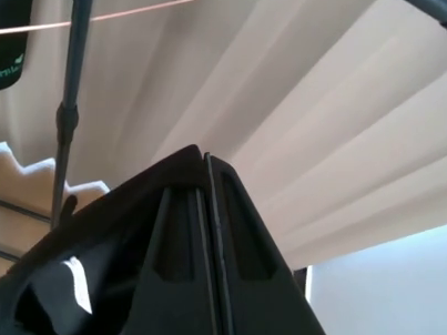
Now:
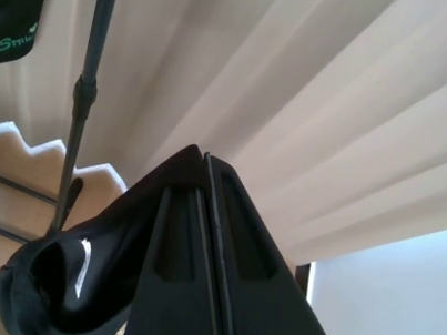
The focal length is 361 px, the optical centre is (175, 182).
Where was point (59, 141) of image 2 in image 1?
[51, 160]
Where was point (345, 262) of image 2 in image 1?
[339, 265]
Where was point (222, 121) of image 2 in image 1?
[208, 134]
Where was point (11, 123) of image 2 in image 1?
[4, 144]
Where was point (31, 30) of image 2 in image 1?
[17, 61]
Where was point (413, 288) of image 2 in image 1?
[405, 289]
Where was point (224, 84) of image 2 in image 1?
[207, 100]
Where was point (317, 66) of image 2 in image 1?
[294, 79]
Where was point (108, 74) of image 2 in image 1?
[94, 95]
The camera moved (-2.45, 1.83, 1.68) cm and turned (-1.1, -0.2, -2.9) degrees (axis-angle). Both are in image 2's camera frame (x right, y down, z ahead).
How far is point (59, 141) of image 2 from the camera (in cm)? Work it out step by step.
Same point in image 1: (51, 160)
Lens distortion: small
Without the rotation = (51, 160) rotated by (1.1, 0.2, 2.9) degrees = (54, 147)
Parallax in y = 147 - 141 = 6 px, too small to triangulate
Estimated depth ~ 133.5 cm
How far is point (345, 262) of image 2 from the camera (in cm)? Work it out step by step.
Same point in image 1: (339, 265)
Lens distortion: small
Without the rotation = (339, 265) rotated by (1.1, 0.2, 2.9) degrees = (336, 266)
Parallax in x = 336 - 345 = -9 px, too small to triangulate
Estimated depth ~ 126.6 cm
